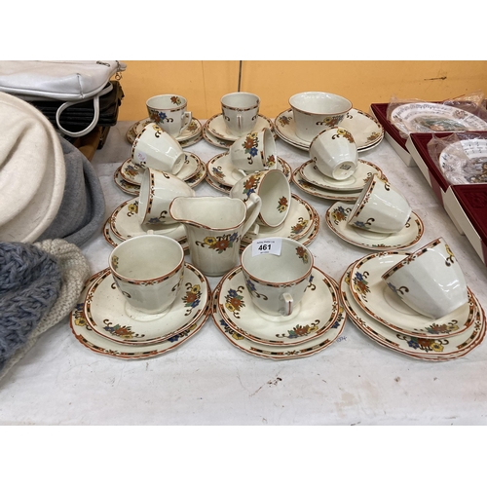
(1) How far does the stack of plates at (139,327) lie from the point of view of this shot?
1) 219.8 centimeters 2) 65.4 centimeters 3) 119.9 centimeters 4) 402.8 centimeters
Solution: 2
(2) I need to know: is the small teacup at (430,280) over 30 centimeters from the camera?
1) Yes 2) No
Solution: 1
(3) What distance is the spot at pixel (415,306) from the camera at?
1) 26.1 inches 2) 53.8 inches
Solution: 1
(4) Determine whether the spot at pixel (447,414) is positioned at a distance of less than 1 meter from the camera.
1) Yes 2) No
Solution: 1
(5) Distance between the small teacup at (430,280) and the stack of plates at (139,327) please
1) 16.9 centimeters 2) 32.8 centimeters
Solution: 2
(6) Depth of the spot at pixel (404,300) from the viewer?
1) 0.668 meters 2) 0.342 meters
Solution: 1
